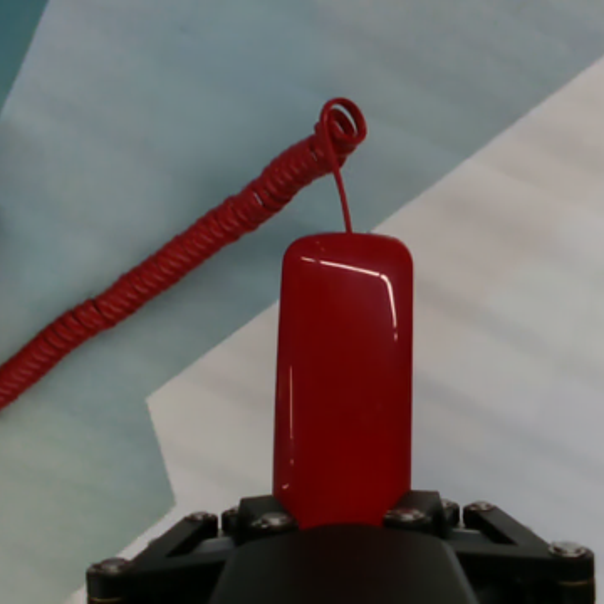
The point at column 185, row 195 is 0 millimetres above the tabletop.
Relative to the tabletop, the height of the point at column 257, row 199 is 15 millimetres.
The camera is 325 millimetres above the tabletop.
